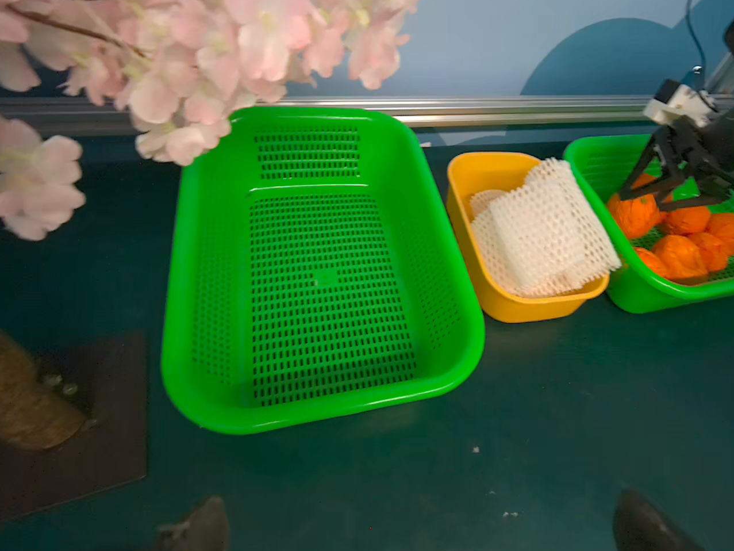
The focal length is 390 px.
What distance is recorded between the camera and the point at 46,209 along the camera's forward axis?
0.22 m

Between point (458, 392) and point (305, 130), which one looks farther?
point (305, 130)

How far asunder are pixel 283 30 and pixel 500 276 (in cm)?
31.2

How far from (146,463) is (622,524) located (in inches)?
14.99

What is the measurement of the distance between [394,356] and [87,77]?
1.049 ft

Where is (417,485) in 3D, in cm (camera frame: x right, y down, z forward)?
(4.9, 18.1, 35.6)

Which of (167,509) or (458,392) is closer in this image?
(167,509)

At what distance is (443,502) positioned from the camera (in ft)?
1.14

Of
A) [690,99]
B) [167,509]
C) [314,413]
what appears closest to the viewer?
[314,413]

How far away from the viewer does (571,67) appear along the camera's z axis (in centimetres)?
60.2

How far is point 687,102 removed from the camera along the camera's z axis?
39.4cm

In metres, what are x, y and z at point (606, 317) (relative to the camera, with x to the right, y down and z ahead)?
(0.309, 0.051, 0.457)

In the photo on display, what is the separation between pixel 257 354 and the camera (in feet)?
1.35

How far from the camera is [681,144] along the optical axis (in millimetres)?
370

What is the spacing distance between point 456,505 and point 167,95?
14.36 inches

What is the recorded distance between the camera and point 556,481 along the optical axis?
1.170 feet

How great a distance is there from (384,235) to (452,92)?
27.9cm

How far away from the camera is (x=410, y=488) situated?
35.4cm

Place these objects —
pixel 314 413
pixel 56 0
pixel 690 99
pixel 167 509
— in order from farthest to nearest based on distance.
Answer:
pixel 690 99, pixel 167 509, pixel 314 413, pixel 56 0

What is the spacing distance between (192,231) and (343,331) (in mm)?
172

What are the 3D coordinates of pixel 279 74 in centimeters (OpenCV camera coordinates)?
(-4.0, -9.0, 19.1)

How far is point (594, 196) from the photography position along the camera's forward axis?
1.445 ft

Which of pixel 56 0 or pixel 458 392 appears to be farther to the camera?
pixel 458 392
